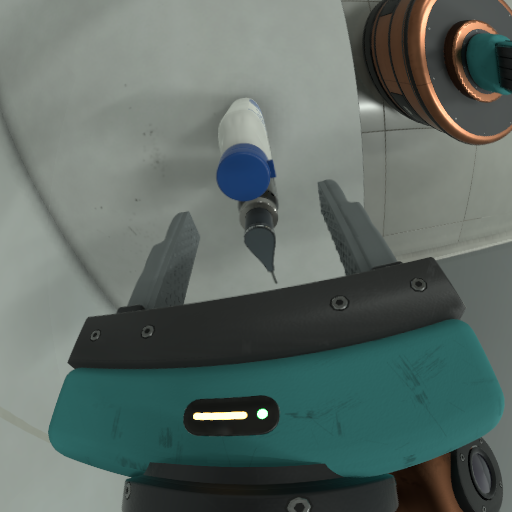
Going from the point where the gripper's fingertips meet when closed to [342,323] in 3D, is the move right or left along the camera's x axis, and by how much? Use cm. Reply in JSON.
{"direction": "right", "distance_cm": 1.9}

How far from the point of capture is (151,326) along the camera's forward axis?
0.07 meters

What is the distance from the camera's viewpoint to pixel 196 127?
352 millimetres

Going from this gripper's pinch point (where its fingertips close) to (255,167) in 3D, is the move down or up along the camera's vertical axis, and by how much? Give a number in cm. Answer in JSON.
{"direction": "up", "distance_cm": 3.6}

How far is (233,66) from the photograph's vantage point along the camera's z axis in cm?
29.7

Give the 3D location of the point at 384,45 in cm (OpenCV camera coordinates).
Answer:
(41.5, -67.9, 59.6)

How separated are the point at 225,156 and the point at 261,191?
37 mm

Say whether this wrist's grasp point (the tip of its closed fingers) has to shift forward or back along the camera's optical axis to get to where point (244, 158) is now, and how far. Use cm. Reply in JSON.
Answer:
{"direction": "forward", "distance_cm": 2.4}

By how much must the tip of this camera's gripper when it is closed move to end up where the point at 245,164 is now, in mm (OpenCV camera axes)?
(-7, -37, 27)

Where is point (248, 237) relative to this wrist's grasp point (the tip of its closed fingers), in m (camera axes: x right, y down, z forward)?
(-0.007, 0.007, 0.120)

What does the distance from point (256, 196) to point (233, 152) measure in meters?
0.04

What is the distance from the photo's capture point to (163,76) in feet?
0.98

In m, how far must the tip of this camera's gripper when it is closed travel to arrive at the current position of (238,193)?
0.05

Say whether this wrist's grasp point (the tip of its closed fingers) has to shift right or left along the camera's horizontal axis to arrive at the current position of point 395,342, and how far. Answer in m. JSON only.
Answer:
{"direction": "right", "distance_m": 0.029}

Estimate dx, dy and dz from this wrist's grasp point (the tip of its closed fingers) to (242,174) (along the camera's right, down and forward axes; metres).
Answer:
(-0.009, -0.032, 0.032)

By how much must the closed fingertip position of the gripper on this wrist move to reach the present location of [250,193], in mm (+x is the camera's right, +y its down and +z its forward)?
(-4, -20, 42)

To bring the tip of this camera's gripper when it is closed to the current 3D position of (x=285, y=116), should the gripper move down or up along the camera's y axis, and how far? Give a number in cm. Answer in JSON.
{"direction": "up", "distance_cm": 17.4}

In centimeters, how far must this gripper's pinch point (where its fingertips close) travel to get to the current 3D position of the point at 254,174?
4.5

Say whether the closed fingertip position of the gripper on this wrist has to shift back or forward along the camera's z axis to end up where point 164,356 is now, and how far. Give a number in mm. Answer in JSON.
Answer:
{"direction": "back", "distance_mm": 91}

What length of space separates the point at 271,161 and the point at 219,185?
4.1cm
